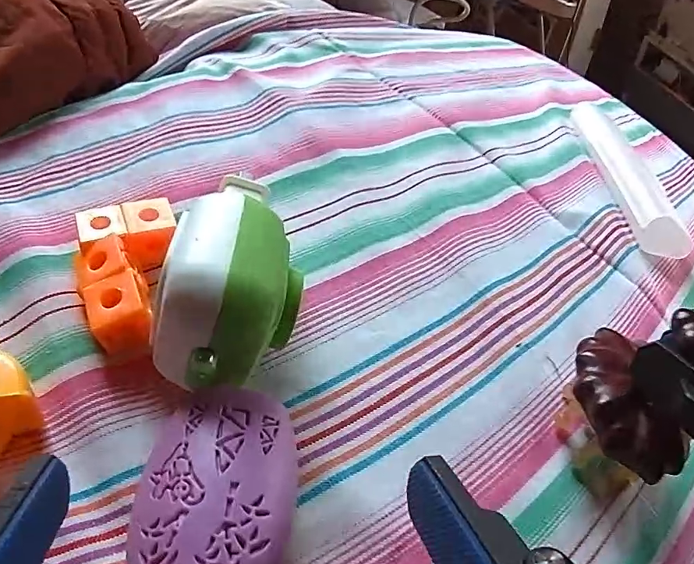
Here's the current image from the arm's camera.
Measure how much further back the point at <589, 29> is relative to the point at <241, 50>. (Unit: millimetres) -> Roughly 1359 mm farther from the camera.
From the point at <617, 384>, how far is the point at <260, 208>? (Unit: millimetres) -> Somewhere around 135 mm.
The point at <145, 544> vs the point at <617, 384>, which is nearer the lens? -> It's the point at <145, 544>.
